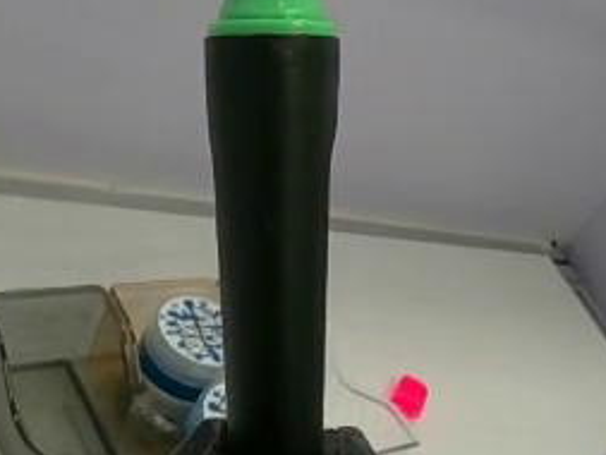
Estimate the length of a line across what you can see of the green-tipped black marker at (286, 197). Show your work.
Physical span ≈ 1.3 cm
Edges: (216, 197), (326, 197)
Apparent span = 326 - 216 = 110 px
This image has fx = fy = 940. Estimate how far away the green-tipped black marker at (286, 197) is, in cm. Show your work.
Distance = focal length × physical span / apparent span = 940 × 1.3 / 110 = 11.1 cm
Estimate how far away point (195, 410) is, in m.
0.55
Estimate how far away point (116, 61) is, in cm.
68.6
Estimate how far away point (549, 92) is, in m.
0.88
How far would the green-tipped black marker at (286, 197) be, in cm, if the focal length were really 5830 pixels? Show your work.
Distance = focal length × physical span / apparent span = 5830 × 1.3 / 110 = 68.9 cm
